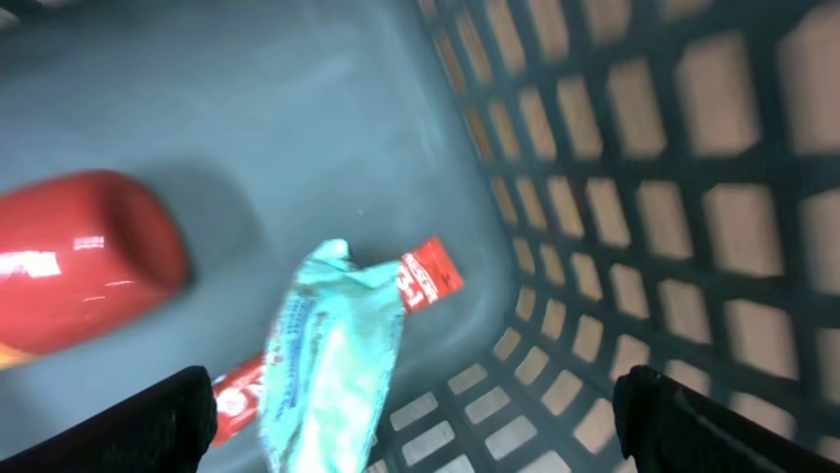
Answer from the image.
**Question:** If I wanted my jaws lined up with the teal packet, how far would I slide sideways? In mm, please.
**Answer:** 32 mm to the left

**Question:** Forward distance along the tool axis, fingertips to the teal packet? In mm, please.
**Answer:** 62 mm

